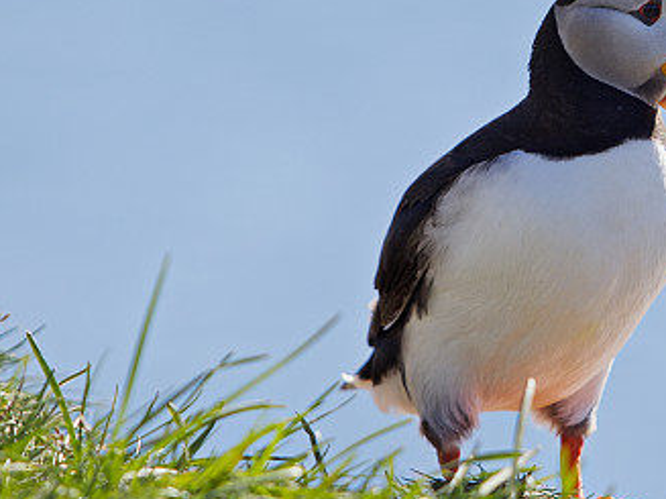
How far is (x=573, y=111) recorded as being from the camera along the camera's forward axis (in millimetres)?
10855

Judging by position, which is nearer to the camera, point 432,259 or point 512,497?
point 512,497

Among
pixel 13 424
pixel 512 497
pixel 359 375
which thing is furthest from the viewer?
pixel 359 375

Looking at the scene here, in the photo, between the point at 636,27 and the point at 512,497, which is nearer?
the point at 512,497

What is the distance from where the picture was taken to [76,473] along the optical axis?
7.94m

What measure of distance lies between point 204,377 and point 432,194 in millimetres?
2076

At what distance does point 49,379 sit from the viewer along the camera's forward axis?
30.3 ft

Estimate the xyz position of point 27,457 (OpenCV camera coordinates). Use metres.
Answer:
(-0.98, 0.66, 9.08)

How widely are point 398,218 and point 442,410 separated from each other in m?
0.94

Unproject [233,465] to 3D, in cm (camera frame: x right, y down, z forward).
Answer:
(-28, 60, 792)

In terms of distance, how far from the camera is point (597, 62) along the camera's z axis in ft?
35.9

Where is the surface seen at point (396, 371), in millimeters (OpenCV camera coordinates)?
(259, 501, 11614)

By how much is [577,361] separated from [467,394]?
47cm

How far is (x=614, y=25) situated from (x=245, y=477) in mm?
3667

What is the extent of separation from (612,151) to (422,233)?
0.84 m

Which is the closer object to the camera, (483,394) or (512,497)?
(512,497)

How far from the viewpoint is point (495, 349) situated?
1080cm

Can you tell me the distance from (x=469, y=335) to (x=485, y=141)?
0.82 m

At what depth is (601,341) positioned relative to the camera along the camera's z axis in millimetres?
10997

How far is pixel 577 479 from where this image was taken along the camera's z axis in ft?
39.3

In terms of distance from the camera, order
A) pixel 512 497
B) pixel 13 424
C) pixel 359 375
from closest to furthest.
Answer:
1. pixel 512 497
2. pixel 13 424
3. pixel 359 375

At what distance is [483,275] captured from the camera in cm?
1054

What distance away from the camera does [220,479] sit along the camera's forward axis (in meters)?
7.88
